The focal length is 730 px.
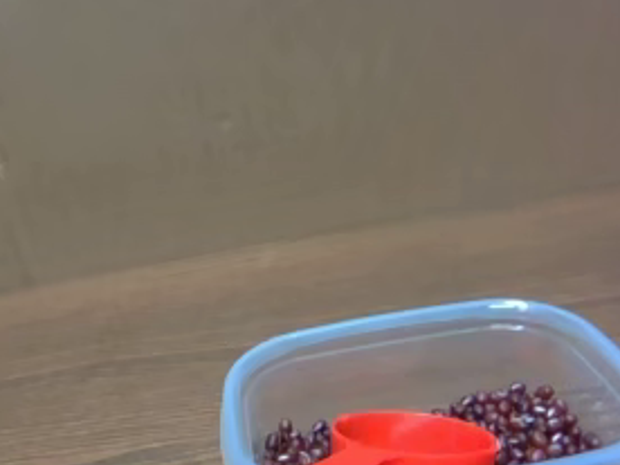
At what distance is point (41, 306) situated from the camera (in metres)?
0.58

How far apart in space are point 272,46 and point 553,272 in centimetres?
25.6

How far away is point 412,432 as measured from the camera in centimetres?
33.6

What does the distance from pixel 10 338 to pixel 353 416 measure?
320 mm

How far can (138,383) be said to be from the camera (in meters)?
0.46

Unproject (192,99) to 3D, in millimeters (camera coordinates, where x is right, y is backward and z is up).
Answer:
(-93, -576, 104)

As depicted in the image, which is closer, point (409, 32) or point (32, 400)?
point (32, 400)

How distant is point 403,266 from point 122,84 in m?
0.26

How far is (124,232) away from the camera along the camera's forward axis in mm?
610

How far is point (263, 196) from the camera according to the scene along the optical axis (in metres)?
0.62

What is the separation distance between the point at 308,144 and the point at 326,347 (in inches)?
11.12

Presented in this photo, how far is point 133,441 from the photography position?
404mm

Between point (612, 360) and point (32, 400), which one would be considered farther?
point (32, 400)

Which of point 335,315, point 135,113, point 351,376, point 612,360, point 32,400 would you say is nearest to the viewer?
point 612,360

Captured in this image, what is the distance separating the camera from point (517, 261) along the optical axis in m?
0.55

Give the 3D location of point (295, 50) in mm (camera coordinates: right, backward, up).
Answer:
(-14, -573, 138)

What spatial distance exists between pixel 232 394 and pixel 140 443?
0.12 metres

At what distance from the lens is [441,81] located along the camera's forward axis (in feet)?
1.97

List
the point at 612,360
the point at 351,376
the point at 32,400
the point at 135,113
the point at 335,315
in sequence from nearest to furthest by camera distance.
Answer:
1. the point at 612,360
2. the point at 351,376
3. the point at 32,400
4. the point at 335,315
5. the point at 135,113

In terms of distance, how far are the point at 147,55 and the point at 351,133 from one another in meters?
0.17

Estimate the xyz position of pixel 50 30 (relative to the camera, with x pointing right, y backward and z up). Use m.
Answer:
(-0.197, -0.538, 0.156)

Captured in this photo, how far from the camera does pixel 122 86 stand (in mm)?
563

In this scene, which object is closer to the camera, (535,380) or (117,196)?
(535,380)
